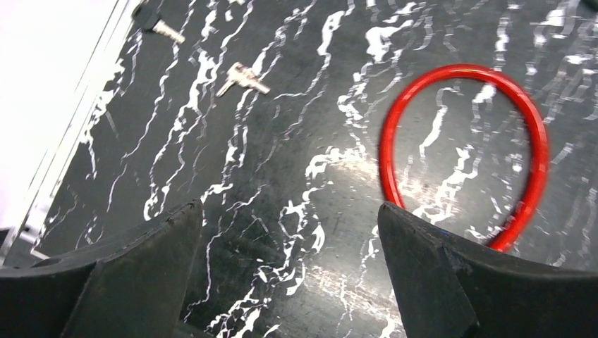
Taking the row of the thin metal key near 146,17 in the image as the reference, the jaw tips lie below it.
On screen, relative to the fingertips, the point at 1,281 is lower.
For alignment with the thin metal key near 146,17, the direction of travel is left.
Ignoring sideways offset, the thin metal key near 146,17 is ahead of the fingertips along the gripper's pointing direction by 26.2 centimetres.
